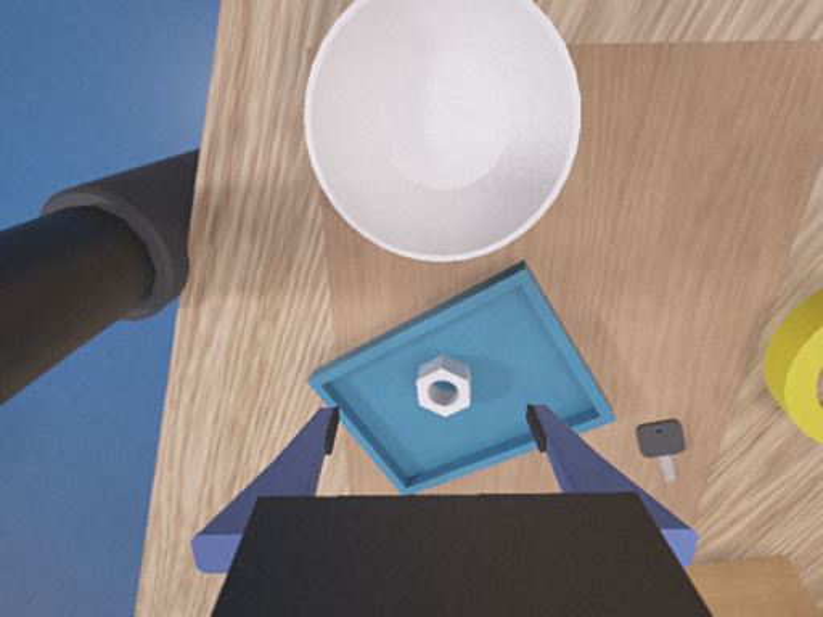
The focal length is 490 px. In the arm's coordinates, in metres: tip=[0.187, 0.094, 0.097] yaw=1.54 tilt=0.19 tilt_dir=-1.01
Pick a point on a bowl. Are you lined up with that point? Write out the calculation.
Bowl: pixel (442, 122)
Where the gripper would land: (458, 272)
Gap right in the image ≈ -0.011 m
Gap up in the image ≈ 0.085 m
Image right, in the arm's axes = (cos(yaw), sin(yaw)) = (cos(1.54), sin(1.54)) = (0.031, 1.000)
Image up, in the arm's axes = (-sin(yaw), cos(yaw)) = (-1.000, 0.031)
Move = gap right * image right + gap up * image up = -0.011 * (0.031, 1.000) + 0.085 * (-1.000, 0.031) = (-0.085, -0.008) m
Target = tip + move = (0.187, 0.094) + (-0.085, -0.008) = (0.102, 0.086) m
Length of the move = sqrt((-0.085)^2 + (-0.008)^2) = 0.085 m
Lined up (within 0.02 m)? 0.085 >= 0.02, so no
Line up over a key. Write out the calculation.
Key: pixel (661, 442)
Where the gripper would land: (458, 272)
Gap right in the image ≈ 0.138 m
Gap up in the image ≈ -0.112 m
Image right, in the arm's axes = (cos(yaw), sin(yaw)) = (cos(1.54), sin(1.54)) = (0.031, 1.000)
Image up, in the arm's axes = (-sin(yaw), cos(yaw)) = (-1.000, 0.031)
Move = gap right * image right + gap up * image up = 0.138 * (0.031, 1.000) + (-0.112) * (-1.000, 0.031) = (0.116, 0.135) m
Target = tip + move = (0.187, 0.094) + (0.116, 0.135) = (0.303, 0.229) m
Length of the move = sqrt(0.116^2 + 0.135^2) = 0.178 m
Already lined up (within 0.02 m)? 0.178 >= 0.02, so no
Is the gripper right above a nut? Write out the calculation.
Nut: pixel (441, 396)
Where the gripper would land: (458, 272)
Gap right in the image ≈ -0.007 m
Gap up in the image ≈ -0.084 m
Image right, in the arm's axes = (cos(yaw), sin(yaw)) = (cos(1.54), sin(1.54)) = (0.031, 1.000)
Image up, in the arm's axes = (-sin(yaw), cos(yaw)) = (-1.000, 0.031)
Move = gap right * image right + gap up * image up = -0.007 * (0.031, 1.000) + (-0.084) * (-1.000, 0.031) = (0.084, -0.010) m
Target = tip + move = (0.187, 0.094) + (0.084, -0.010) = (0.271, 0.084) m
Length of the move = sqrt(0.084^2 + (-0.010)^2) = 0.085 m
Lined up (within 0.02 m)? 0.085 >= 0.02, so no
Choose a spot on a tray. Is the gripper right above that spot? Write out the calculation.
Tray: pixel (502, 381)
Where the gripper would land: (458, 272)
Gap right in the image ≈ 0.032 m
Gap up in the image ≈ -0.074 m
Image right, in the arm's axes = (cos(yaw), sin(yaw)) = (cos(1.54), sin(1.54)) = (0.031, 1.000)
Image up, in the arm's axes = (-sin(yaw), cos(yaw)) = (-1.000, 0.031)
Move = gap right * image right + gap up * image up = 0.032 * (0.031, 1.000) + (-0.074) * (-1.000, 0.031) = (0.075, 0.030) m
Target = tip + move = (0.187, 0.094) + (0.075, 0.030) = (0.262, 0.124) m
Length of the move = sqrt(0.075^2 + 0.030^2) = 0.081 m
Lined up (within 0.02 m)? 0.081 >= 0.02, so no
